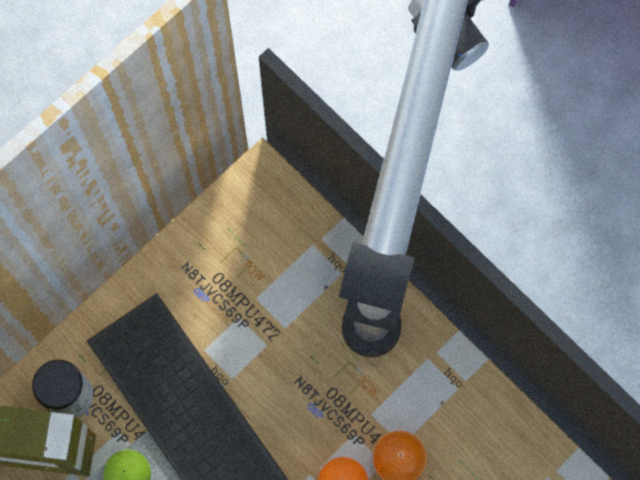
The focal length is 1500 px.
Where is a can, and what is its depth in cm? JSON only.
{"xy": [62, 388], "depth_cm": 217.6}
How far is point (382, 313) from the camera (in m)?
2.010
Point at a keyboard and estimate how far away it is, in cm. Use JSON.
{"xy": [180, 398], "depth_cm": 226.5}
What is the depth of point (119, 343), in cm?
228.6
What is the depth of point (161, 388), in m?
2.268
